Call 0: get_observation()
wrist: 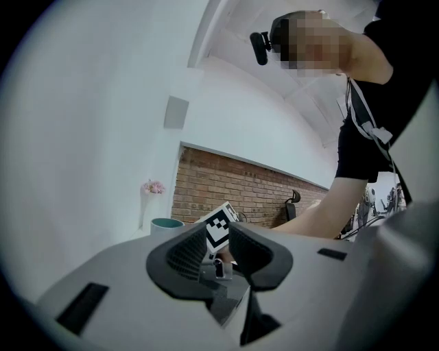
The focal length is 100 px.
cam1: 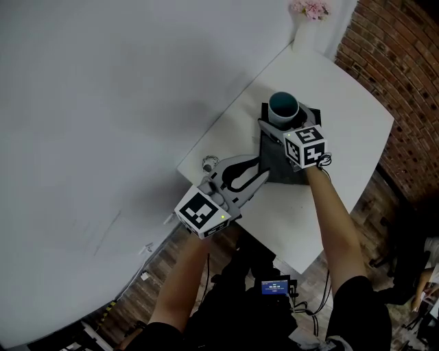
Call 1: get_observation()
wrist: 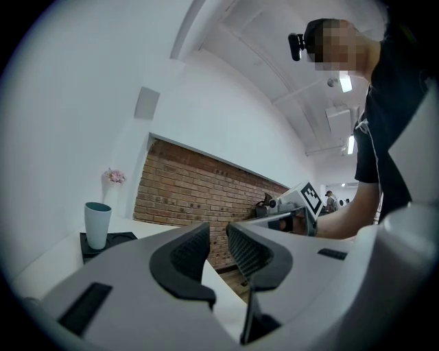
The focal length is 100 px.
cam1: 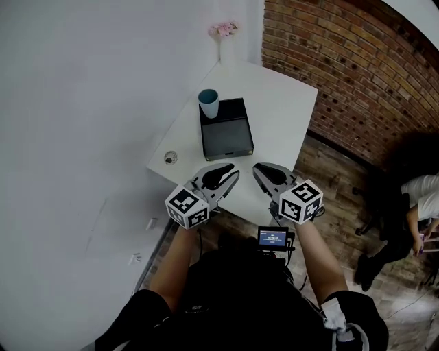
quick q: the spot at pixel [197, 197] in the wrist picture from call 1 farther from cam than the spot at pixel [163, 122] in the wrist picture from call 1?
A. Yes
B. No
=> A
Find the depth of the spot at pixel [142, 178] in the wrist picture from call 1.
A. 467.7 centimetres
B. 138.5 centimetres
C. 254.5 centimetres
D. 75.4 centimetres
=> D
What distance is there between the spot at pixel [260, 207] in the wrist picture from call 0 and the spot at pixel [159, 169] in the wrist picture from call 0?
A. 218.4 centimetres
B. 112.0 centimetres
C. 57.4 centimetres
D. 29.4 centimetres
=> B
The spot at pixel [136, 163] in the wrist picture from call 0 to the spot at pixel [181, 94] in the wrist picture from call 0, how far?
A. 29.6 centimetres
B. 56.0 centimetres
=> B
